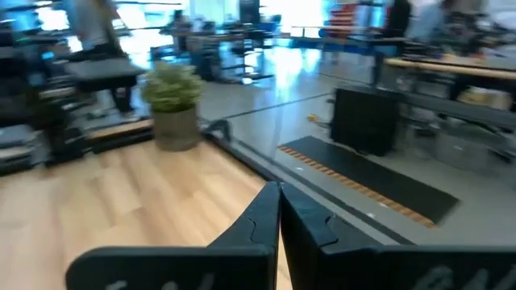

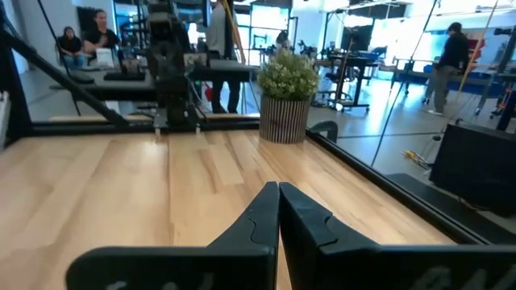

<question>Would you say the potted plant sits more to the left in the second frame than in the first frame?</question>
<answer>no</answer>
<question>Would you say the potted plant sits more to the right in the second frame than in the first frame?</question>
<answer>yes</answer>
